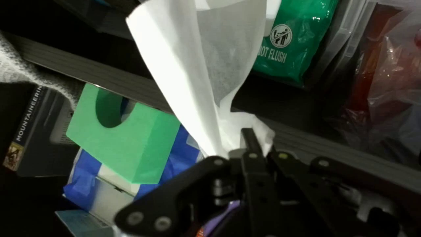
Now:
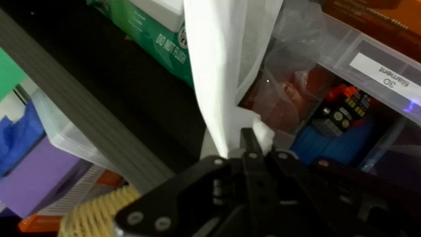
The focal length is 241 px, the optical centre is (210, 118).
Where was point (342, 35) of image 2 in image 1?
out of view
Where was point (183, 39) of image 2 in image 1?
[278, 39]
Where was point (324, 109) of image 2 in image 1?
out of view
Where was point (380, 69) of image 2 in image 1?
out of view
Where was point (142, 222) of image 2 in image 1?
on the gripper
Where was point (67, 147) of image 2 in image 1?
hidden
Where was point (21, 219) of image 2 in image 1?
out of view
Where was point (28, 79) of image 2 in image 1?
hidden
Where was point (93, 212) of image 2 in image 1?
hidden
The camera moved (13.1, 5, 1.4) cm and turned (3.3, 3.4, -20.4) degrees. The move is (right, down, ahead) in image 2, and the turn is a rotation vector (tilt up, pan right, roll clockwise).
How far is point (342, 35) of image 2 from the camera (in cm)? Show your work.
Match in image 1: out of view, so can't triangulate
Depth by eye ≈ 25.7 cm
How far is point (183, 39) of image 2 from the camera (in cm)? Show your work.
Match in image 1: (278, 39)
Lens distortion: small
Without the rotation = (278, 39) rotated by (-3.3, -3.4, 20.4) degrees = (282, 80)
Parallax in x = 282 - 183 = 99 px
Pixels from centre = 282 - 210 = 72 px
Depth = (focal length · move right - pixels from centre · move ahead) / parallax = (241 · 13.1 - 72 · 1.4) / 99 = (3157.1 - 100.8) / 99 = 3056.3 / 99 = 30.9 cm
